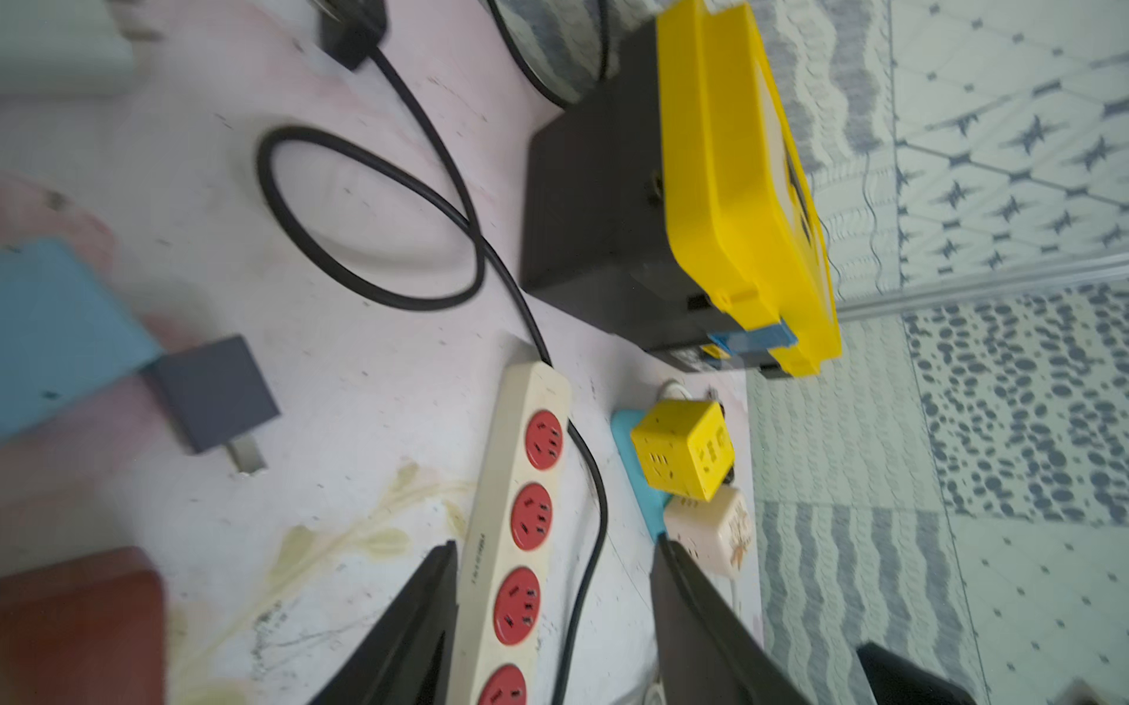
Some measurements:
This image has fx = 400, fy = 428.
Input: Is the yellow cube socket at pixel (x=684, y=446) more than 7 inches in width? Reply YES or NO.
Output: NO
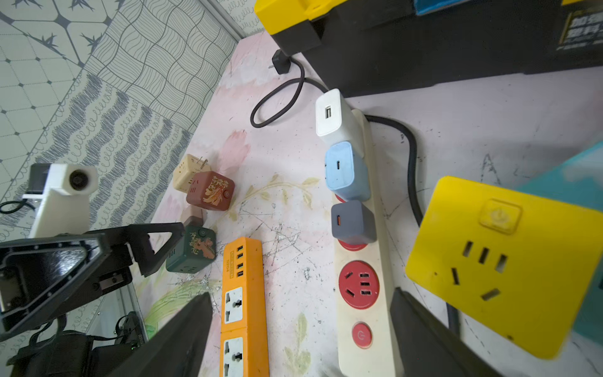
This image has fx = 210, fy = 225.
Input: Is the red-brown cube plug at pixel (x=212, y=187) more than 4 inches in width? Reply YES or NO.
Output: NO
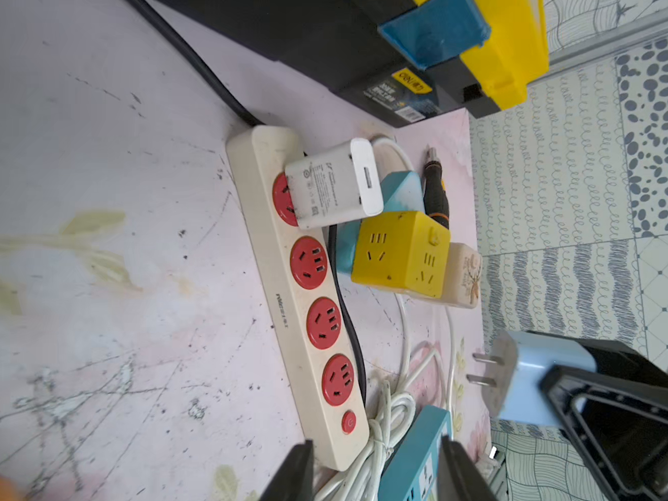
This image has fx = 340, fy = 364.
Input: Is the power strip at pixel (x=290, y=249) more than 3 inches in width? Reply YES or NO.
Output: NO
